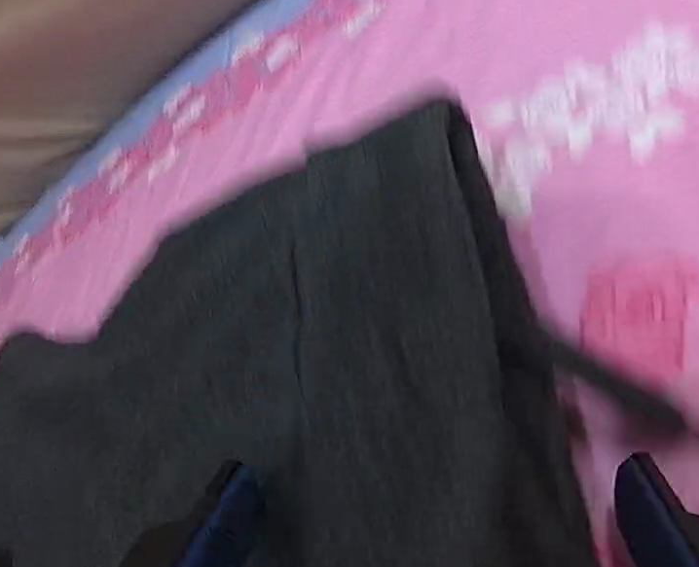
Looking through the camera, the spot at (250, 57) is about 18.9 inches away.
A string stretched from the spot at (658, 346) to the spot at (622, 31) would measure 5.9 inches.
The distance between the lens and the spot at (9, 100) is 23.1 inches.
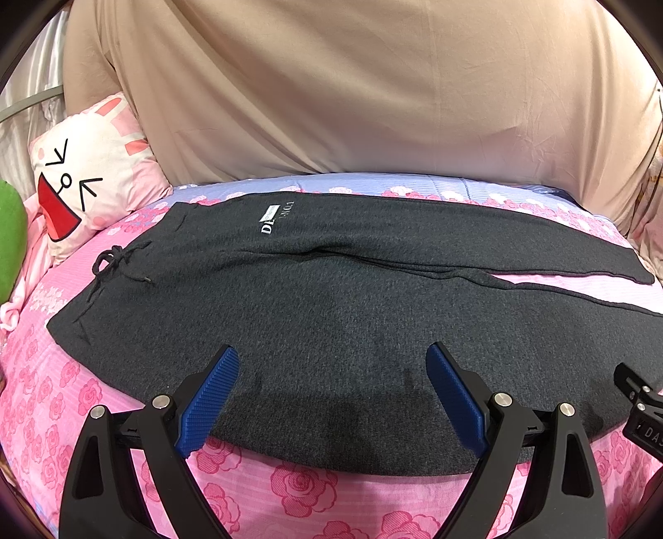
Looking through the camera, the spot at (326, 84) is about 12.9 inches away.
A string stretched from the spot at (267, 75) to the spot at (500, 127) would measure 16.5 inches.
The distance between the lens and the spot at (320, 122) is 15.7 inches.
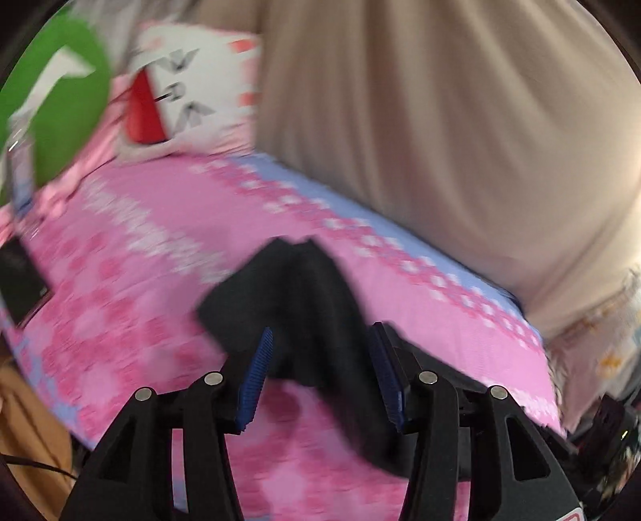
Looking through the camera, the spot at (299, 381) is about 9.4 inches away.
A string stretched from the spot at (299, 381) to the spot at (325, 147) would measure 21.0 inches.
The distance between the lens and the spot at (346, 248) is 18.7 inches.
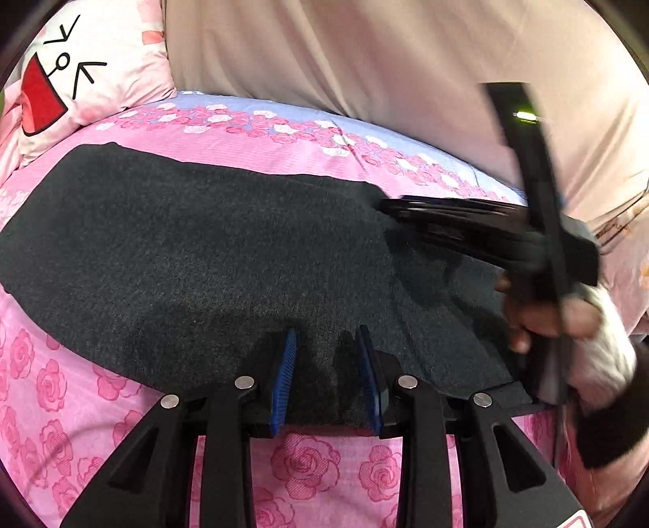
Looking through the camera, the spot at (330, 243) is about 6.8 inches away.
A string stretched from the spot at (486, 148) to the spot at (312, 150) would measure 15.5 inches.
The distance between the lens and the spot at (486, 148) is 16.1 inches.
